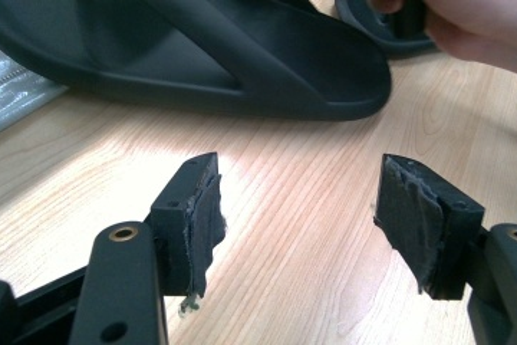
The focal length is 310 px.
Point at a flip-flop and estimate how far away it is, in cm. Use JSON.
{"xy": [216, 58], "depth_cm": 20.2}
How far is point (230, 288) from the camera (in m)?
0.184
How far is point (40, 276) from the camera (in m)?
0.160
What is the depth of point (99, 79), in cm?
19.4
